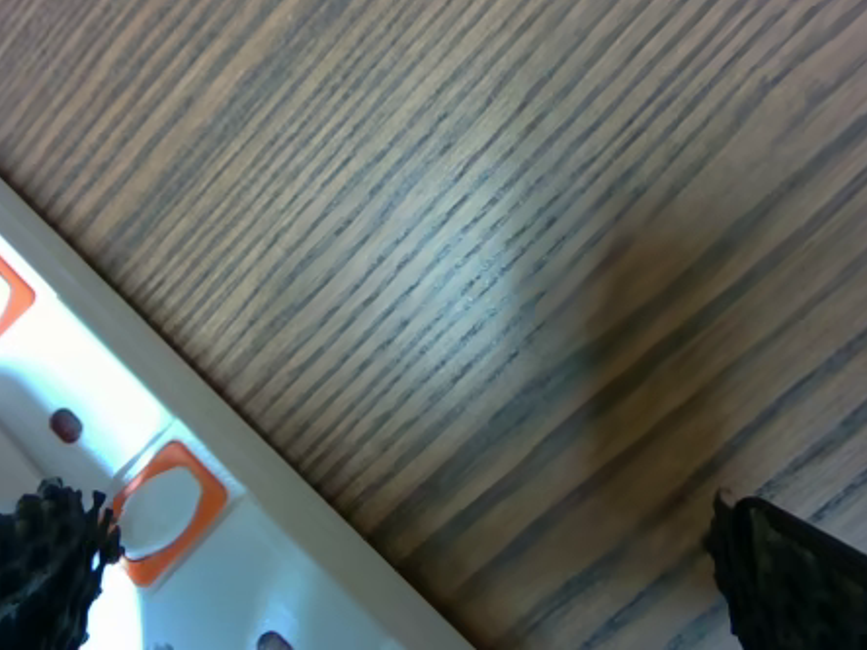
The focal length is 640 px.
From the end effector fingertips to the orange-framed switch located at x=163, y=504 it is 50 millimetres.
